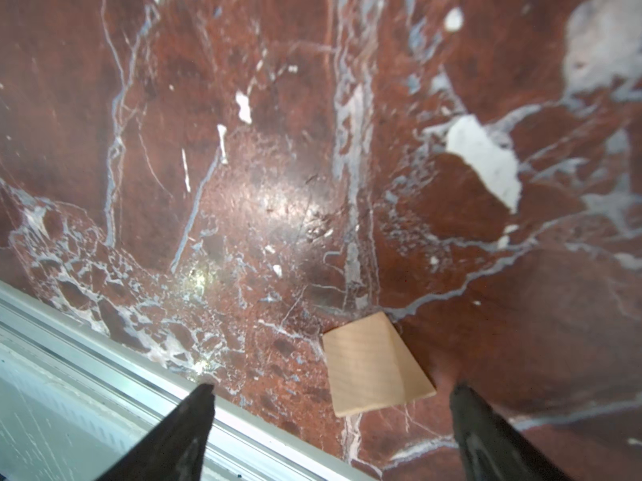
* **farther one between point (218, 38) and point (144, 399):** Point (144, 399).
* **measured depth of point (80, 30):** 0.101 metres.
* **point (305, 238) distance from viewpoint:** 0.099 metres.
